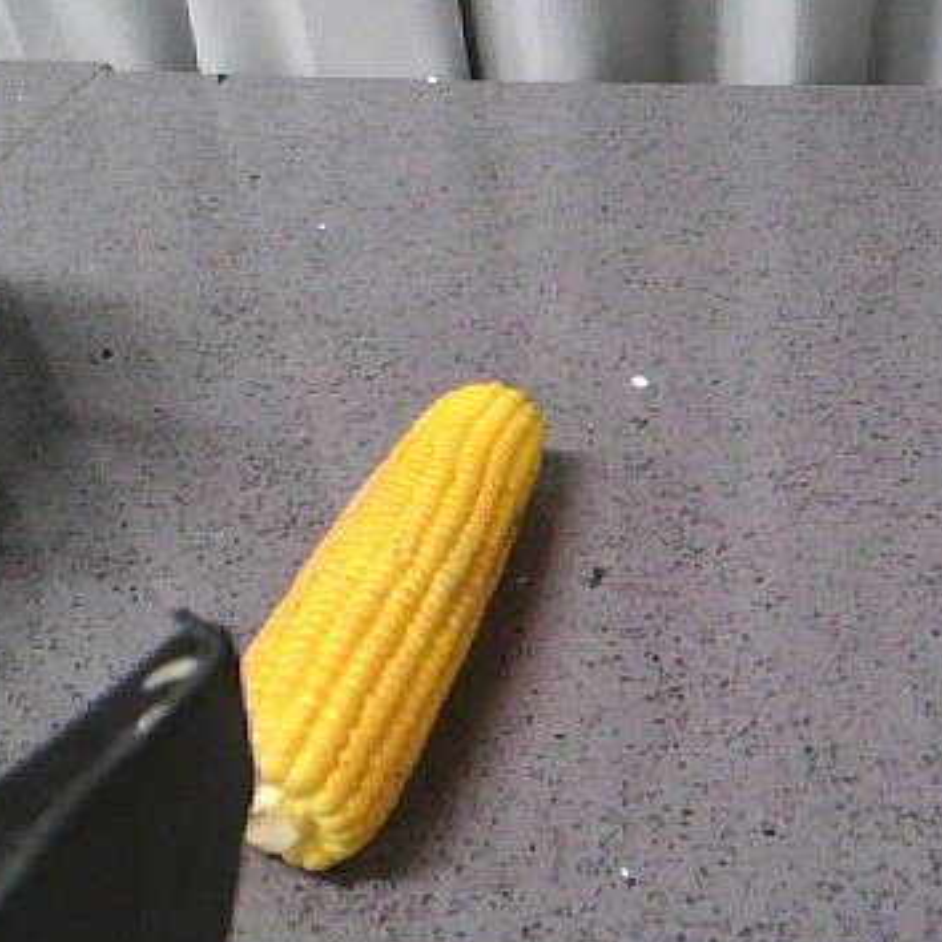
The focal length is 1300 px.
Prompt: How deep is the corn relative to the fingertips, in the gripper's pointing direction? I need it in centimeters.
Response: 16.8 centimeters.

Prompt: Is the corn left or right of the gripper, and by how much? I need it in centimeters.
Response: Left: 6.1 centimeters.

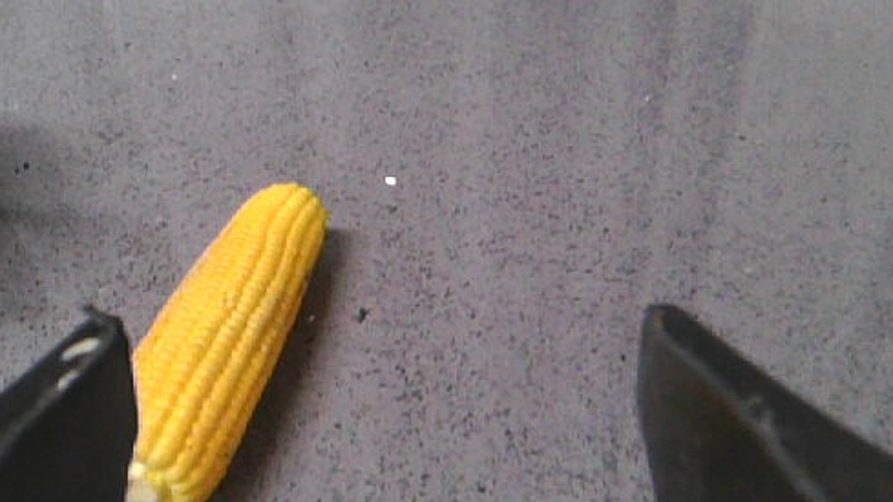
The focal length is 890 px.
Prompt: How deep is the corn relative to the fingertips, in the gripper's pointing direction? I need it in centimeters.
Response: 17.6 centimeters.

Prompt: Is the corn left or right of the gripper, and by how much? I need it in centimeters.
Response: Left: 6.2 centimeters.

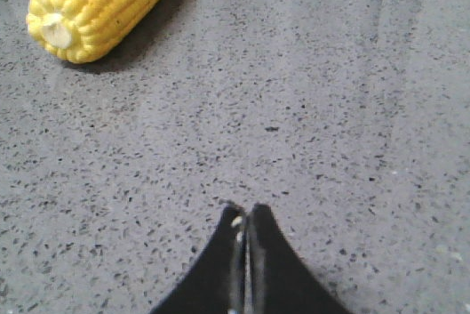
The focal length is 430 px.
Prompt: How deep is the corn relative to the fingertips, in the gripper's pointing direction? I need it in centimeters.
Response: 13.7 centimeters.

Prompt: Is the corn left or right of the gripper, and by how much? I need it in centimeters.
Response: Left: 8.1 centimeters.

